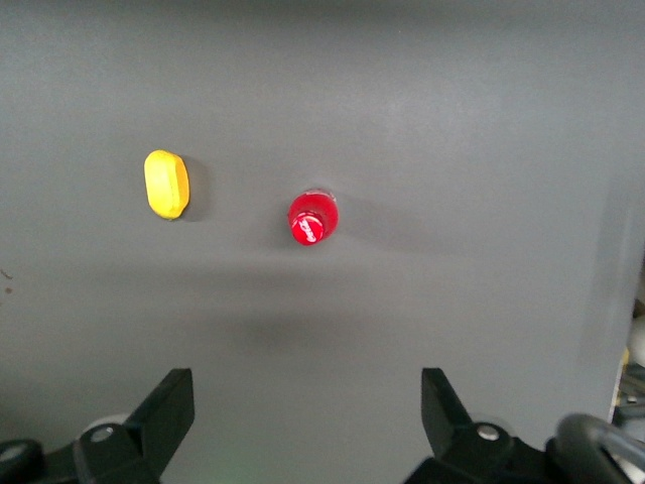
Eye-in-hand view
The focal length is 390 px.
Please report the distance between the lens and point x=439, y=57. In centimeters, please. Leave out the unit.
46.5

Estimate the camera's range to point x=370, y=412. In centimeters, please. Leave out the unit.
55.3

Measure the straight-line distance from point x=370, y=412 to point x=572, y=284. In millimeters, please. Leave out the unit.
328

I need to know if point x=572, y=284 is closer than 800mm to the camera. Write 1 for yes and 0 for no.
1

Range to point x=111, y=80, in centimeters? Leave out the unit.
47.2

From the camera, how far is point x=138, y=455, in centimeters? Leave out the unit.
8.3

